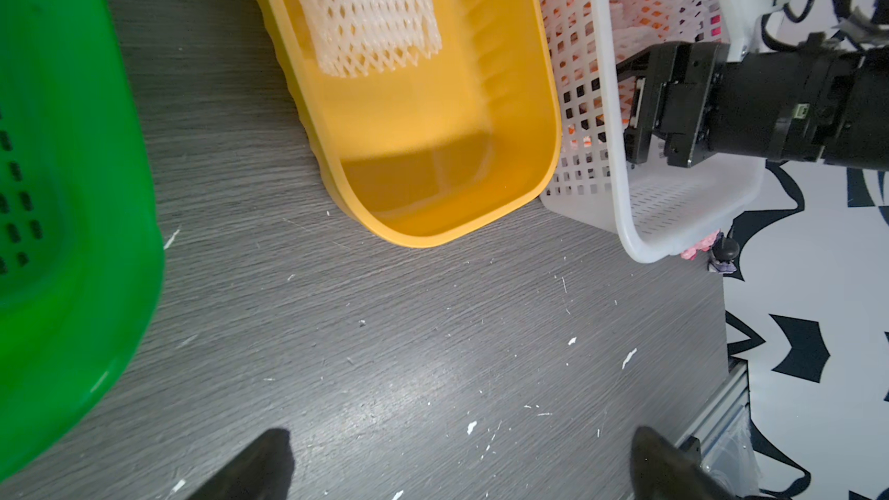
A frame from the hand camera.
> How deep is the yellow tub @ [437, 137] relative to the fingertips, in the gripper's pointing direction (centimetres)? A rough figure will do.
About 20 centimetres, forward only.
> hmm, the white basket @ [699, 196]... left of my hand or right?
Right, I think.
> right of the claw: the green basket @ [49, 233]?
no
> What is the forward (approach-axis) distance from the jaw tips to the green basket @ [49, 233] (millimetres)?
Roughly 77 millimetres ahead of the tips.
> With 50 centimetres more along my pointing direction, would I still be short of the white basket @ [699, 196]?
no
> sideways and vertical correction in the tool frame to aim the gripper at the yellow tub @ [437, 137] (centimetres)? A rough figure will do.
It's 1 centimetre left and 4 centimetres up.
